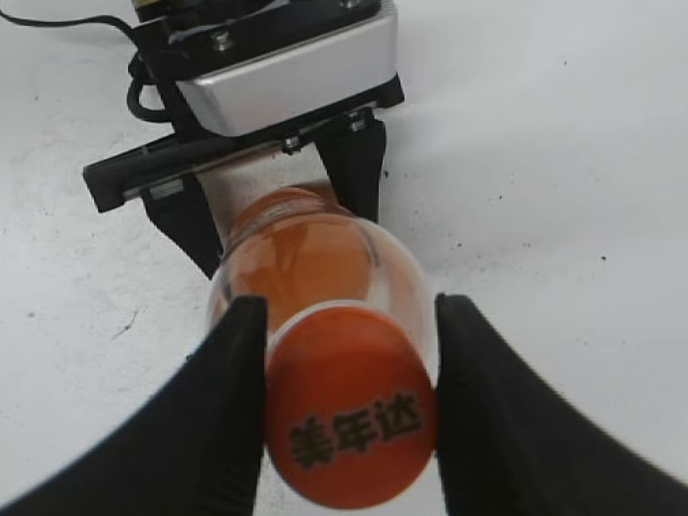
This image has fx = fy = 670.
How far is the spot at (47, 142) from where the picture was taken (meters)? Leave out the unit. 0.328
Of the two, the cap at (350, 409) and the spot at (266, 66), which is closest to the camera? cap at (350, 409)
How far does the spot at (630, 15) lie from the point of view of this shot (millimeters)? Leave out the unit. 347
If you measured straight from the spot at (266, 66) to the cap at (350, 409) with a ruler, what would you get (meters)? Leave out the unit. 0.130
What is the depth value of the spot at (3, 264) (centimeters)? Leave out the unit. 33.4
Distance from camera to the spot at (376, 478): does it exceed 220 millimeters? nope
